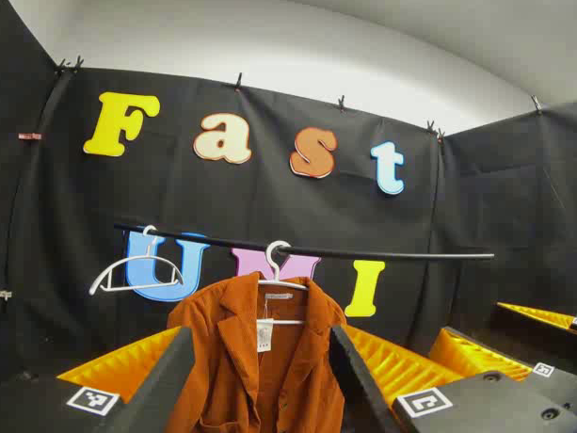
please estimate depth for the rust-brown corduroy jacket at (255,383) Answer: ~562 mm.
please estimate depth for the spot at pixel (39,280) Answer: ~896 mm.
please estimate depth for the spot at pixel (492,106) Answer: ~1969 mm.
please estimate depth for the black rail at (397,255) Answer: ~522 mm.
please estimate depth for the spot at pixel (433,159) Answer: ~1423 mm.
please estimate depth for the spot at pixel (279,360) Answer: ~642 mm.
In terms of distance to the camera, which is greater: the spot at pixel (376,149) or the spot at pixel (152,148)? Answer: The spot at pixel (376,149).
